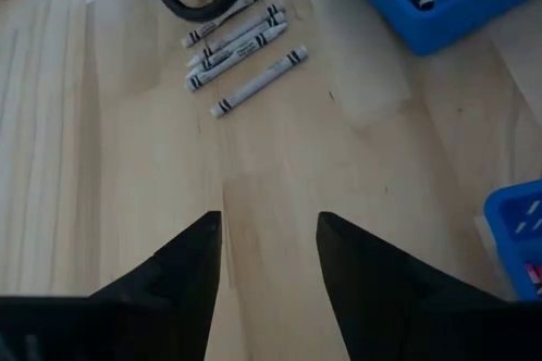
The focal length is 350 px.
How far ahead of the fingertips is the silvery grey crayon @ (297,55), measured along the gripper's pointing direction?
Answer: 0.173 meters
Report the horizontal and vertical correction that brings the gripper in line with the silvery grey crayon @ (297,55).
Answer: 0.031 meters to the right, 0.045 meters up
